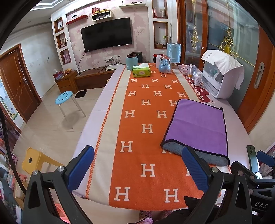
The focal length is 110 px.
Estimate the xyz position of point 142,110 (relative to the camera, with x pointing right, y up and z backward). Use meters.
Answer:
(0.026, 0.034, -0.513)

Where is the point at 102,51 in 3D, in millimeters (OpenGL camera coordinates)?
(-771, 1468, -1985)

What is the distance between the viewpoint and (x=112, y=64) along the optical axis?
7.216ft

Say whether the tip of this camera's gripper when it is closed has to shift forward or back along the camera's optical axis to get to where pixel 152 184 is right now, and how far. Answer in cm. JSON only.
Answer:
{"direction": "forward", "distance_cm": 14.3}

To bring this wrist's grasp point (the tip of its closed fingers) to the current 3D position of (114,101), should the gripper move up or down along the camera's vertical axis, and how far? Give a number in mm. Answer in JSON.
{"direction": "up", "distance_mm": 122}

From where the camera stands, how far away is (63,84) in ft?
6.62

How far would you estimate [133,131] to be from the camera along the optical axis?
1.400 ft

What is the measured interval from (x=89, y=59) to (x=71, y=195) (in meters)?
2.73

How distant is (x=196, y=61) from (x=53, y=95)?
3.50 metres

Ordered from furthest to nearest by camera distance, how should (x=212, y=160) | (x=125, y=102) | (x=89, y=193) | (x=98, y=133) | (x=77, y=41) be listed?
(x=77, y=41)
(x=125, y=102)
(x=98, y=133)
(x=212, y=160)
(x=89, y=193)

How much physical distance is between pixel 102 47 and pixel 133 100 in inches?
81.16

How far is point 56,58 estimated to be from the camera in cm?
224.2

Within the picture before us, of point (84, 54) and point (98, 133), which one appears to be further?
point (84, 54)

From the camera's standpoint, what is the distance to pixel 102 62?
85.25 inches

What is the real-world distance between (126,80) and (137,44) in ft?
5.58

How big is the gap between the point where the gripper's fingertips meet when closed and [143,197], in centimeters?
23.3

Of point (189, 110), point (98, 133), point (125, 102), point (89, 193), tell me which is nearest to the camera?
point (89, 193)

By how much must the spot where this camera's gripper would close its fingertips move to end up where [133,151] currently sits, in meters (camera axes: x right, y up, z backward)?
(-0.012, -0.088, -0.231)

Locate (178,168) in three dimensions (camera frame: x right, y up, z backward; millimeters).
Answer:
(138, -170, -301)

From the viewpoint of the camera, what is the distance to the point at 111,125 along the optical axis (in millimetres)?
453

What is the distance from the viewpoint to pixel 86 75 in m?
2.02

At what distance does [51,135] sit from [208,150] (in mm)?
2079

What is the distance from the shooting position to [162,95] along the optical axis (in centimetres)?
58.7

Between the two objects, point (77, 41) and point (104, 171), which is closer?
point (104, 171)

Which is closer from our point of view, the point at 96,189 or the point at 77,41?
the point at 96,189

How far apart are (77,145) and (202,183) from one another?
0.45 meters

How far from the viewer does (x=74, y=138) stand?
1326 millimetres
